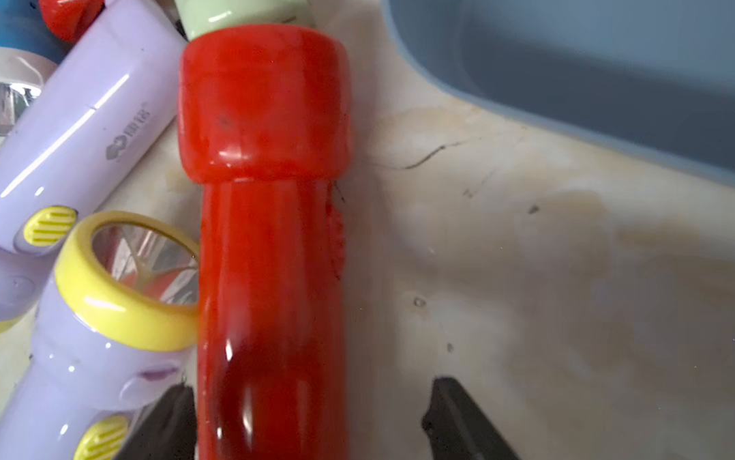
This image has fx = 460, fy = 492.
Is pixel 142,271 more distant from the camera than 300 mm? nope
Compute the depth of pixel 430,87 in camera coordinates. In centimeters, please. around 12.8 cm
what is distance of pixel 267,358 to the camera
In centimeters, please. around 10.0 cm
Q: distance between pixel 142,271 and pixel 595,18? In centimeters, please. around 13.5 cm
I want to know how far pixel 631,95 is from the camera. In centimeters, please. around 11.3 cm
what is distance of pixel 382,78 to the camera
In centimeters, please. around 13.2 cm
